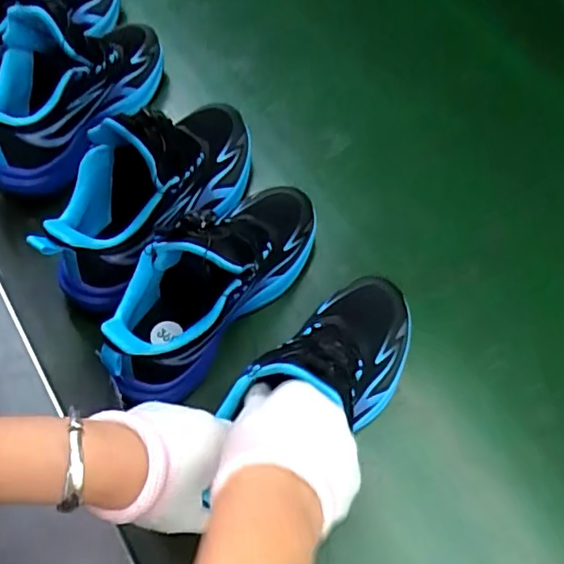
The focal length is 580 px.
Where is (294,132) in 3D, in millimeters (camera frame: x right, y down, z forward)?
(13, -156, 603)

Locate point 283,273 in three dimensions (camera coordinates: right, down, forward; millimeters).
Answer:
(1, -8, 510)

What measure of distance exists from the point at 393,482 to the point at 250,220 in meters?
0.243

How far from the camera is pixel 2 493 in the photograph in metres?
0.286

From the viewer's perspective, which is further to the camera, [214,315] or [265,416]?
[214,315]

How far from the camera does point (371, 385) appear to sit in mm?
451

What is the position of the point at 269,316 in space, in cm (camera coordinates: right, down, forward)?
(-1.1, 3.1, 52.3)

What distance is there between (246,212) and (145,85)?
8.02 inches

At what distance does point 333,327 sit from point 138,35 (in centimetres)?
36.4

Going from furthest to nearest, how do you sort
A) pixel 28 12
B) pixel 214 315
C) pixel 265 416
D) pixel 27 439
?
pixel 28 12 > pixel 214 315 > pixel 265 416 > pixel 27 439

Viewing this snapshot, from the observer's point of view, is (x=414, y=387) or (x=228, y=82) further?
(x=228, y=82)

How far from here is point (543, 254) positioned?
0.569 metres

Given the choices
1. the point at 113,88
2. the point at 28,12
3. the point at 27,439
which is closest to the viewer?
the point at 27,439

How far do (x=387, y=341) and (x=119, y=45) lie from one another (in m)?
0.391

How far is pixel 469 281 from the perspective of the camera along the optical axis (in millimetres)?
559

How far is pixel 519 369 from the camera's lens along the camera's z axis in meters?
0.517

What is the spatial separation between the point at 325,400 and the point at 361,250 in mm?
225

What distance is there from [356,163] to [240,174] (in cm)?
12.9

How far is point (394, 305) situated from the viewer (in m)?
0.467

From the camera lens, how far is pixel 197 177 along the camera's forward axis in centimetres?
50.5

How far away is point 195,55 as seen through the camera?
2.162 feet

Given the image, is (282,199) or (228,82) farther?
(228,82)

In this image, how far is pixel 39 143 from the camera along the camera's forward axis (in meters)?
0.537
